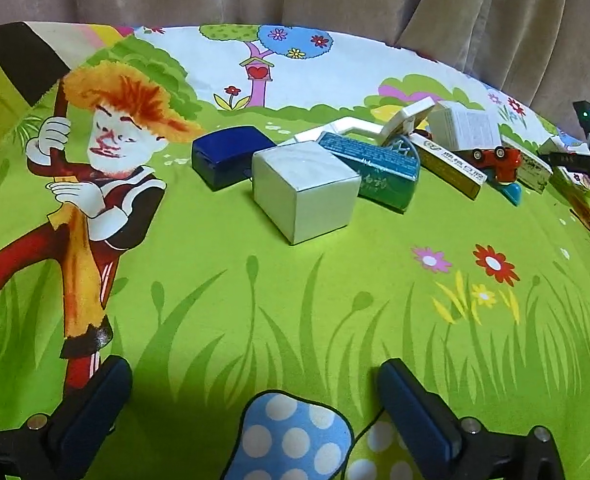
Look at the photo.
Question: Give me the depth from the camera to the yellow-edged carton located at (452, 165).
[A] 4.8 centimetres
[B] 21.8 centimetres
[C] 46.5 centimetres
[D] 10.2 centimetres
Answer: [B] 21.8 centimetres

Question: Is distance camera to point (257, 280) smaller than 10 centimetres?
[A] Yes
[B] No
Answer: [B] No

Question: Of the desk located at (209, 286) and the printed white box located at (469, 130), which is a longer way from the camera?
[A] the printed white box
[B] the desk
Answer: [A] the printed white box

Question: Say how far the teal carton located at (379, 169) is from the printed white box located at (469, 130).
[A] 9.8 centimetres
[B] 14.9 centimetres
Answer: [B] 14.9 centimetres

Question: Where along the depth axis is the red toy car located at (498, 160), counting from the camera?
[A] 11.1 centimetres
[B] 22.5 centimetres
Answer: [B] 22.5 centimetres

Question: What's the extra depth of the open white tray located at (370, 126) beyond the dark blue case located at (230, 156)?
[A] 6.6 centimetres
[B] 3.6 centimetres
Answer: [B] 3.6 centimetres

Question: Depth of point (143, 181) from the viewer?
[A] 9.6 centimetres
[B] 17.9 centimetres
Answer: [B] 17.9 centimetres

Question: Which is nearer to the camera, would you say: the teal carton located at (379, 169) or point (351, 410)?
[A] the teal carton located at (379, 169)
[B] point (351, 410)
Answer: [B] point (351, 410)

